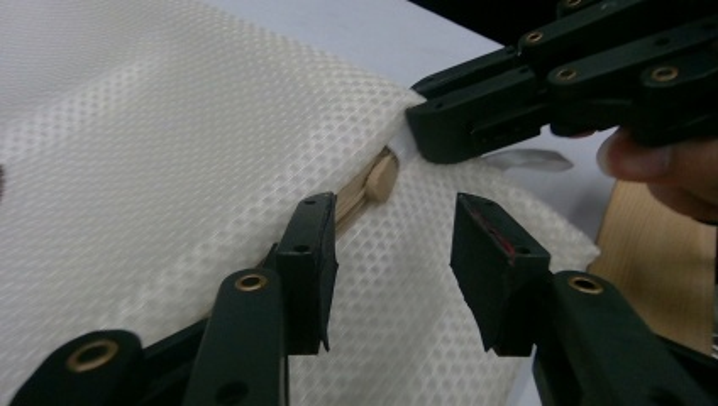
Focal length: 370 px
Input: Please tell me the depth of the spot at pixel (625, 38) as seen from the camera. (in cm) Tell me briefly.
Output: I'd say 12.4 centimetres.
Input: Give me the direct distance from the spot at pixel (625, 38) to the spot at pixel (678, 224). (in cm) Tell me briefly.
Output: Best guess: 13.5 centimetres.
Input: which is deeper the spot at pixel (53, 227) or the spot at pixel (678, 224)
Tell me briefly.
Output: The more distant is the spot at pixel (678, 224).
